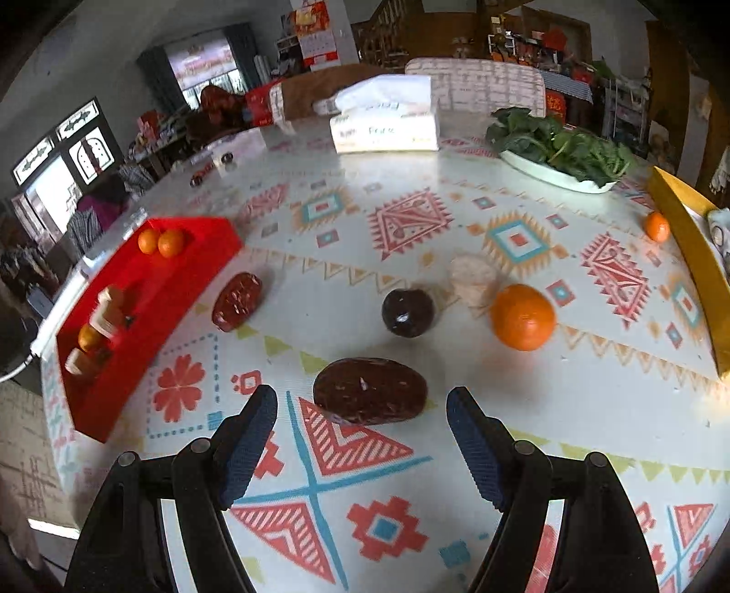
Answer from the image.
When the surface at 456,342 and the surface at 208,283 are compared by distance to the camera, the closer is the surface at 456,342.
From the patterned tablecloth @ 411,502 to the wrinkled dark red oblong date @ 370,390 it is 5.7 cm.
The range from the camera to the patterned tablecloth @ 411,502 is 10.4 cm.
The actual distance between the surface at 310,549 and the surface at 203,403 is close to 11.2 cm.
Measured from the camera, the surface at 362,520 is 10.3 cm away.
The surface at 214,167 lies at a distance from the surface at 456,342 of about 60.6 cm.
